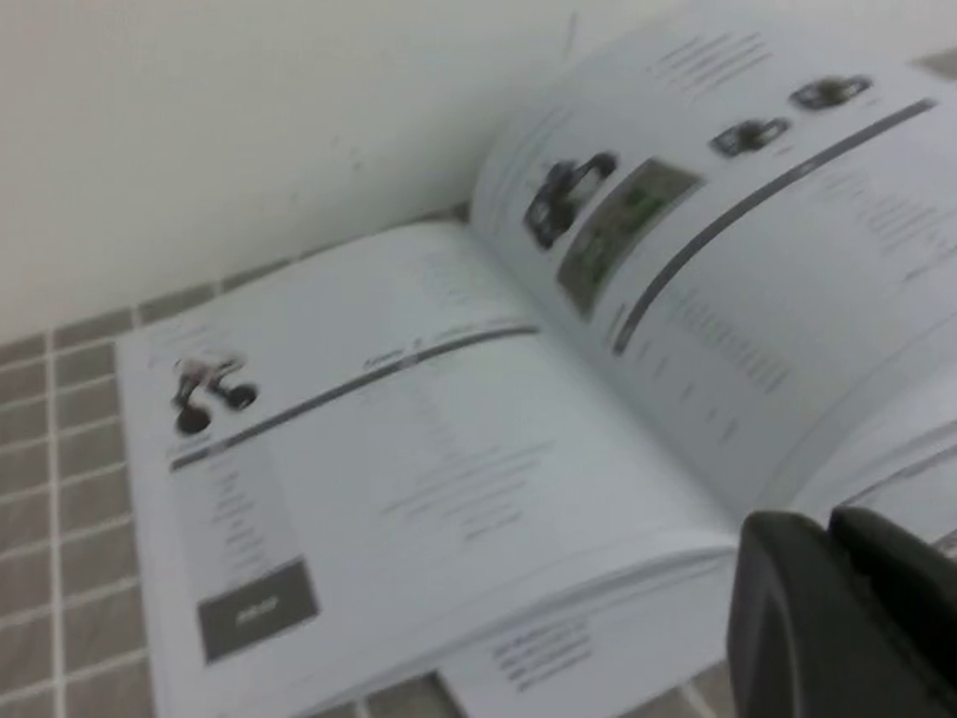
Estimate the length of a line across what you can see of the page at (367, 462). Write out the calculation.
Physical size ≈ 20.4 cm
Endpoints: (141, 548), (591, 379)
Apparent size = √((591 − 141)² + (548 − 379)²) = 481 px
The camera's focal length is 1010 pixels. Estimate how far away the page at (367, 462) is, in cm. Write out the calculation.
Distance from the camera = focal length × physical size ÷ apparent size = 1010 × 20.4 ÷ 481 = 42.8 cm
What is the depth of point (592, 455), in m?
0.401
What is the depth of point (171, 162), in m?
0.538
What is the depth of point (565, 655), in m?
0.339
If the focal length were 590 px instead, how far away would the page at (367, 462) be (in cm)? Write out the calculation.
Distance from the camera = focal length × physical size ÷ apparent size = 590 × 20.4 ÷ 481 = 25.0 cm
